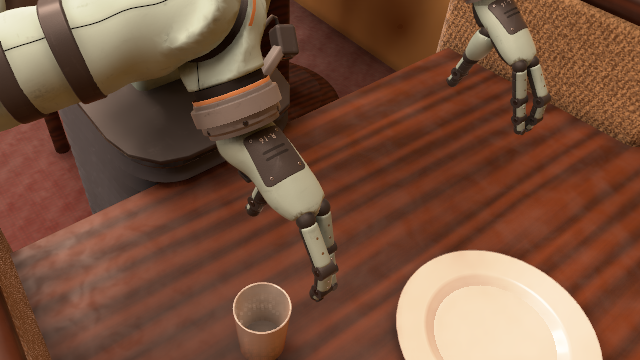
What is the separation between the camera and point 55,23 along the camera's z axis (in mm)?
332

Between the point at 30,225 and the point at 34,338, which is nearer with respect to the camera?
the point at 34,338

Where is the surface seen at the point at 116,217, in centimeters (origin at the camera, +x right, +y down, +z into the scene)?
(-29.6, 5.5, 80.2)

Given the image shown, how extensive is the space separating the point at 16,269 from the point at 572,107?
97.4 centimetres

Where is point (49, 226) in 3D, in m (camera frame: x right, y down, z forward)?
(-0.833, 0.143, 1.699)

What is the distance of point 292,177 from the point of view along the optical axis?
1.300 ft

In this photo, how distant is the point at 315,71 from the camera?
2.375 m

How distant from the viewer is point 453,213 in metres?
0.860

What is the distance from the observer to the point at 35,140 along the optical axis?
1.951m

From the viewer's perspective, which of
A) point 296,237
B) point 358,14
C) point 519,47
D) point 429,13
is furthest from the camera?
point 358,14

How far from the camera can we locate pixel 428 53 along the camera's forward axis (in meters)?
2.235

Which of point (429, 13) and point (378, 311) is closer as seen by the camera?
point (378, 311)

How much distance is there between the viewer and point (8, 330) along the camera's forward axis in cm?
41.5

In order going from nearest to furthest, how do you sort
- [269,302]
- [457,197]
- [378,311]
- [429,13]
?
[269,302] → [378,311] → [457,197] → [429,13]

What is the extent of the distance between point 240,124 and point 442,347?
0.455 meters

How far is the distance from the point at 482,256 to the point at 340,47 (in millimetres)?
1882

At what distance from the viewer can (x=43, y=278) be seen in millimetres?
723

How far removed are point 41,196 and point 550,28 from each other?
1.562m

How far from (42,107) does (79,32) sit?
5.5 cm

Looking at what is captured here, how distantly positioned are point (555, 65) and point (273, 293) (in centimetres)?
71.8

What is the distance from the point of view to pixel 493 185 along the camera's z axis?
911 mm

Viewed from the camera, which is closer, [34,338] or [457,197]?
[34,338]

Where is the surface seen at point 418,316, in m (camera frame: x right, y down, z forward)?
(0.127, 0.176, 0.711)
